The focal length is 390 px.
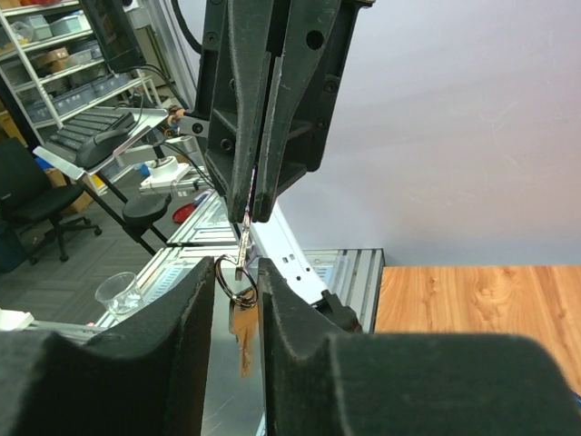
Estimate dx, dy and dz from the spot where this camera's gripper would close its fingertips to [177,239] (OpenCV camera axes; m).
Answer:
(-0.302, 0.042, 0.938)

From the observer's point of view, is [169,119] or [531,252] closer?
[169,119]

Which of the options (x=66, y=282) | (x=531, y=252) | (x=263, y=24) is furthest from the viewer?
(x=66, y=282)

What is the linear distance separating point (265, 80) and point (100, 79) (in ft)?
14.894

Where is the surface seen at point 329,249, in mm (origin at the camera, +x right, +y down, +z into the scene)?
(83, 68, 861)

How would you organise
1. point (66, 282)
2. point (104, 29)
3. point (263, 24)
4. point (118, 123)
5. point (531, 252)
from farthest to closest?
point (66, 282) → point (531, 252) → point (118, 123) → point (104, 29) → point (263, 24)

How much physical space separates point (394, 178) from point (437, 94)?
0.160 metres

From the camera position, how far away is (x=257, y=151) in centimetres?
14.2

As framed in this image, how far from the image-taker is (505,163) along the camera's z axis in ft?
2.169

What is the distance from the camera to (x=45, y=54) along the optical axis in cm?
364.5

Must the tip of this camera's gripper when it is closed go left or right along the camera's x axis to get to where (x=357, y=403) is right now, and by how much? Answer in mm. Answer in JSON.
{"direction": "right", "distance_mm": 26}

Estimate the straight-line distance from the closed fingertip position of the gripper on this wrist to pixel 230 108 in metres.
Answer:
0.082

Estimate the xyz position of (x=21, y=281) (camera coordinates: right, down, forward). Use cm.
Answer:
(-210.0, 49.3, 284.2)

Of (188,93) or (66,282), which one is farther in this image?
(66,282)

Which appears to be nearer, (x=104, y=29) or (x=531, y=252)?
(x=104, y=29)

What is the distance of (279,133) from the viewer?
142 millimetres

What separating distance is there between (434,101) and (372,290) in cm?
33.8

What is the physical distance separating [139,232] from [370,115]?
150.6 centimetres

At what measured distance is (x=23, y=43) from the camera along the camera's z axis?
134.29 inches

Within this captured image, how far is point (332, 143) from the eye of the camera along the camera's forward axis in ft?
2.382

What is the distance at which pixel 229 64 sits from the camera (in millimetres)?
183

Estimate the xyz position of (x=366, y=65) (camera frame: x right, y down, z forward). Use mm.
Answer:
(120, -244, 636)

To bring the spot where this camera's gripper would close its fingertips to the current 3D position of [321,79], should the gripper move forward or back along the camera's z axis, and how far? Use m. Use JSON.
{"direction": "forward", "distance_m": 0.043}

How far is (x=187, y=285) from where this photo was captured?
0.355 feet

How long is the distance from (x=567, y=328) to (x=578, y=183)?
227 mm

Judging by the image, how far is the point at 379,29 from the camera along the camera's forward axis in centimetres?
60.3

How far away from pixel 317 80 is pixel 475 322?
551mm
